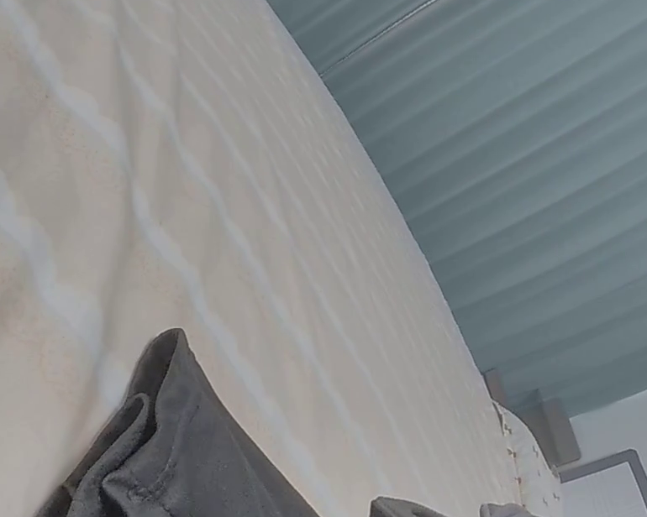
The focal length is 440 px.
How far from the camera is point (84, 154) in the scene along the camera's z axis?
175mm

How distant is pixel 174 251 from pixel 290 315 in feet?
0.380

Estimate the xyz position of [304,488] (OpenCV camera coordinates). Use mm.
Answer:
(-4, 127, 228)

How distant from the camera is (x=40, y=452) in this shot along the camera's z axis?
10.1cm

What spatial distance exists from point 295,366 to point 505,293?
5.149 ft

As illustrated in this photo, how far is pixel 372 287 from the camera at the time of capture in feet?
1.817

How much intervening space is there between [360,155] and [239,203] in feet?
2.616

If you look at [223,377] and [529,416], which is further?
[529,416]

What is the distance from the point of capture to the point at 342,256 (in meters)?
0.493

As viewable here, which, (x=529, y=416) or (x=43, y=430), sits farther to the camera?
(x=529, y=416)

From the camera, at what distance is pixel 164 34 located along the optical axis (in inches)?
13.19

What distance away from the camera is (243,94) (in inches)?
17.81

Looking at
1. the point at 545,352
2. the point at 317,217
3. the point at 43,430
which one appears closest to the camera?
the point at 43,430

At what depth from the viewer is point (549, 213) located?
1.558 m

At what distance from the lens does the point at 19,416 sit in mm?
100

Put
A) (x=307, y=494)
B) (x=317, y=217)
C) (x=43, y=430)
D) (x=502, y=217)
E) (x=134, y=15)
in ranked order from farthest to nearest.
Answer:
(x=502, y=217), (x=317, y=217), (x=134, y=15), (x=307, y=494), (x=43, y=430)

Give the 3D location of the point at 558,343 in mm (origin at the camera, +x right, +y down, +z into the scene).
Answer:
(959, 316, 1745)

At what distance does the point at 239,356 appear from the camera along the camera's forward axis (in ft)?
0.731

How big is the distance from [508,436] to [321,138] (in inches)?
47.48

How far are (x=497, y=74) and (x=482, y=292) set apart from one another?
2.490ft

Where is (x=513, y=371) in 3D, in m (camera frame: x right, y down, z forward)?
(0.808, 0.444, 1.817)

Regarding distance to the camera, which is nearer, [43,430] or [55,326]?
[43,430]

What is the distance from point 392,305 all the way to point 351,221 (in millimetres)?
127
